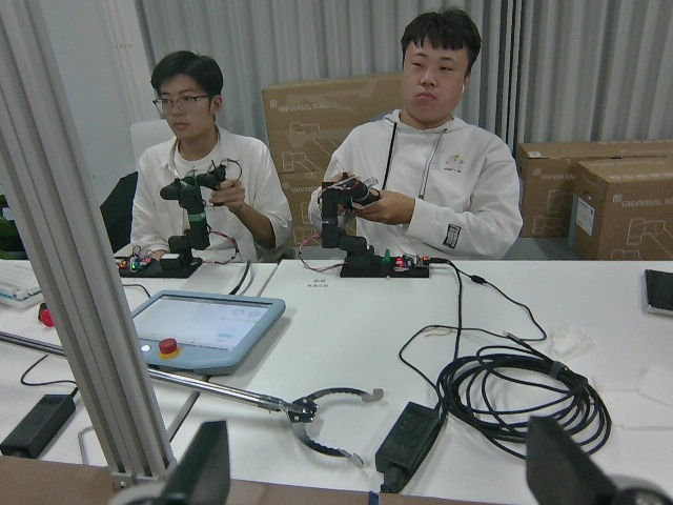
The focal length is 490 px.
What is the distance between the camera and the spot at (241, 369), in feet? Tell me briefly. The camera is 2.7 ft from the spot at (241, 369).
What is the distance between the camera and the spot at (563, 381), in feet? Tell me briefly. The camera is 2.4 ft from the spot at (563, 381).
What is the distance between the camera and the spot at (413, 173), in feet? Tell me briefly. The camera is 4.4 ft from the spot at (413, 173).
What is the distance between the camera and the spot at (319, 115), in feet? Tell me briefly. The camera is 9.0 ft from the spot at (319, 115).
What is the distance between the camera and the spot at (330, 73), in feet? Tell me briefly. The camera is 10.1 ft from the spot at (330, 73).
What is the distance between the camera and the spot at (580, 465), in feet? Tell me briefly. The camera is 0.4 ft from the spot at (580, 465).
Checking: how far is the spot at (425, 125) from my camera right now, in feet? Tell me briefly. 4.4 ft.
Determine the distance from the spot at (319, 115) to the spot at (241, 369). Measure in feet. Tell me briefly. Around 7.0 ft, point to point.
